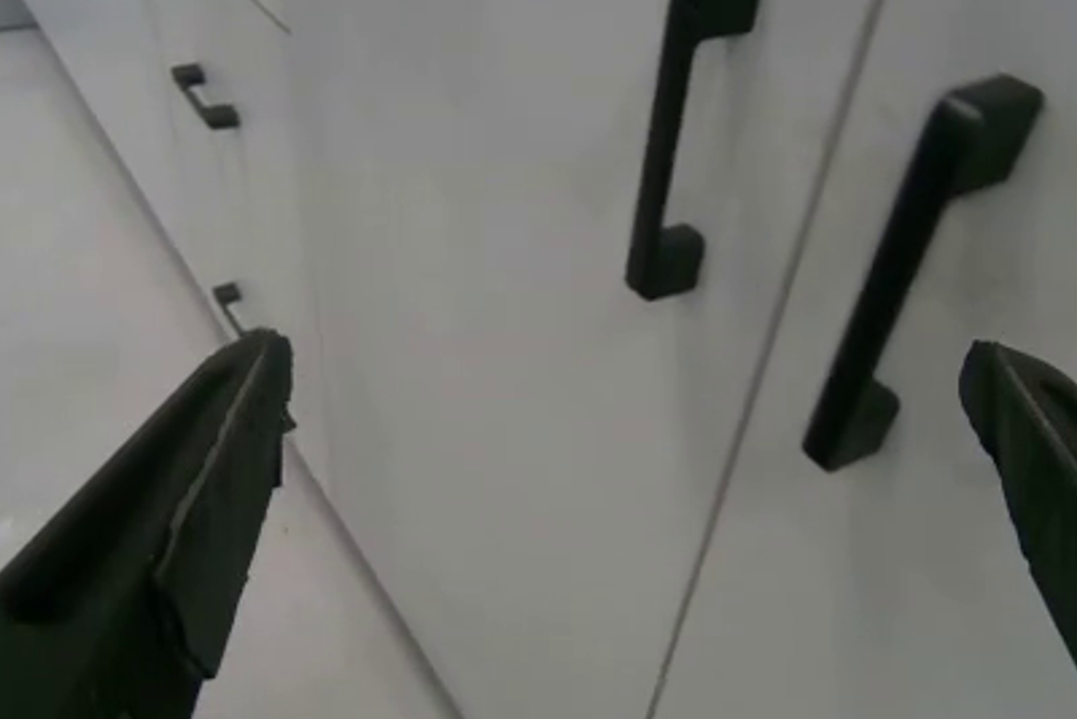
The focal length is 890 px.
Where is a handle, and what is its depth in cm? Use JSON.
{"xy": [981, 119], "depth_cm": 17.5}
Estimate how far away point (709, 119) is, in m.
0.25
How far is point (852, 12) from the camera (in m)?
0.20
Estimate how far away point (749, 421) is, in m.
0.28
